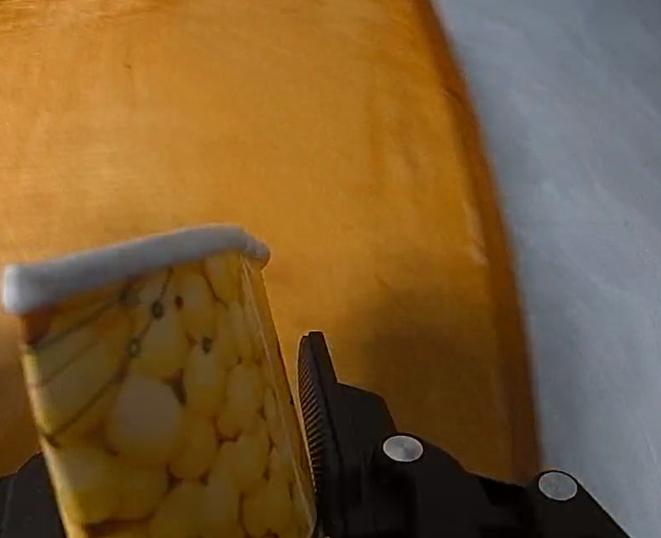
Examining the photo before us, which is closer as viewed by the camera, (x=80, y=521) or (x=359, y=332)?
(x=80, y=521)

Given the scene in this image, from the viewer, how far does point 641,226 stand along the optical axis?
80.8 centimetres

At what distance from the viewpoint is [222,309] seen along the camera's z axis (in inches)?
2.73

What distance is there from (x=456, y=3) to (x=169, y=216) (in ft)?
3.28

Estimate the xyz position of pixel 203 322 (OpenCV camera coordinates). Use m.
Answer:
(-0.016, 0.007, 0.066)

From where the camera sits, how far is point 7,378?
184 millimetres

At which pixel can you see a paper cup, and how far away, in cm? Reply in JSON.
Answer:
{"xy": [172, 465], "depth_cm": 5.7}

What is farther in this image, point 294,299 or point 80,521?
point 294,299

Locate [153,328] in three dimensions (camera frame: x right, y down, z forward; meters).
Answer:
(-0.021, 0.007, 0.059)

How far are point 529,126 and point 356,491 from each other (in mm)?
905

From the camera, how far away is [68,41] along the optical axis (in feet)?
0.87

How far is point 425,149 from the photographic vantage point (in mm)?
261

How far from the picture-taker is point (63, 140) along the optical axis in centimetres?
23.5

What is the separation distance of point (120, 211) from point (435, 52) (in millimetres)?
207

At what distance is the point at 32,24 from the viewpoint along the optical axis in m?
0.27

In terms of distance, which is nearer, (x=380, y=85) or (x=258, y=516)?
(x=258, y=516)

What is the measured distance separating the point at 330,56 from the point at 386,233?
0.381 ft

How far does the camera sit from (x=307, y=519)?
7.5 cm
